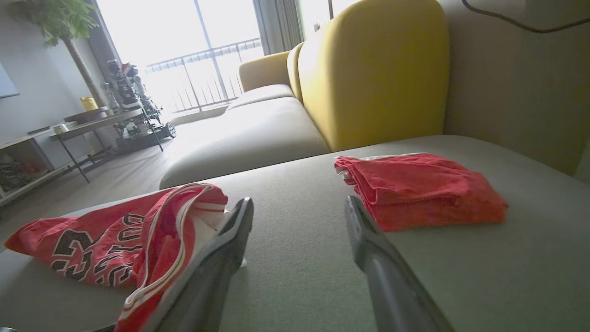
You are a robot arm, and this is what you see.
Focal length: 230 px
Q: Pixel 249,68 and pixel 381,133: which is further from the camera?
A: pixel 249,68
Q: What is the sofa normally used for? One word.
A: Sitting
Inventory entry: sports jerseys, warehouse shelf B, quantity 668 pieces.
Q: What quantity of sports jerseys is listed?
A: The listed quantity is 668 pieces.
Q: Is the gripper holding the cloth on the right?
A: No, that cloth is lying on the seat and is not between the gripper's fingers.
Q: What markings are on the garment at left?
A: It has dark lettering and numbers with light outlines.
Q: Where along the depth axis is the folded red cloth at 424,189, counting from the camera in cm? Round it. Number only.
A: 26
